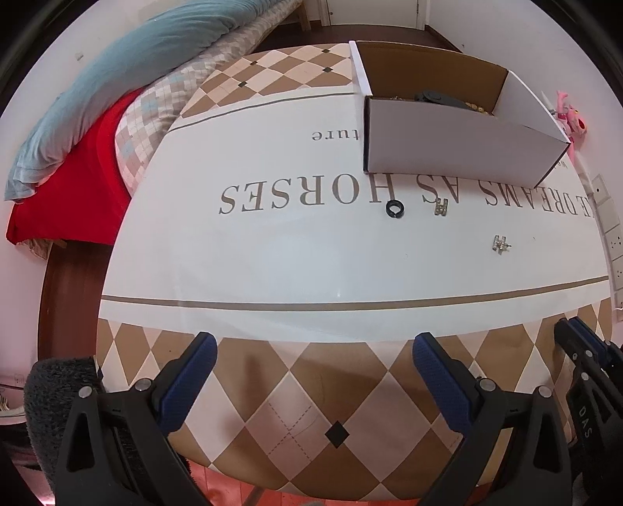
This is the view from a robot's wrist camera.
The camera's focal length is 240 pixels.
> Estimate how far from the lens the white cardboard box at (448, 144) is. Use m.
about 0.131m
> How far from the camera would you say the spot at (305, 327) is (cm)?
about 14.4cm
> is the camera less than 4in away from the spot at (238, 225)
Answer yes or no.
no
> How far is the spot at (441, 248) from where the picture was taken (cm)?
about 14.7cm
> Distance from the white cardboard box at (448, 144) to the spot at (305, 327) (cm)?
about 15.8cm
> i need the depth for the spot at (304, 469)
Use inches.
about 4.4in
